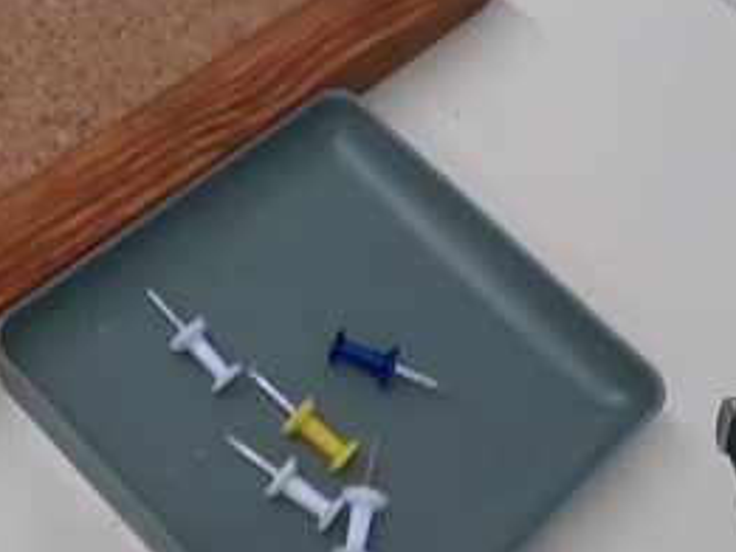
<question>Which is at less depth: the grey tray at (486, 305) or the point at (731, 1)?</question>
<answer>grey tray at (486, 305)</answer>
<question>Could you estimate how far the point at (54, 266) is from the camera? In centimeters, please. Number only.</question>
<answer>18.9</answer>
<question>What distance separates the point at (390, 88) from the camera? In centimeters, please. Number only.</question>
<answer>24.7</answer>
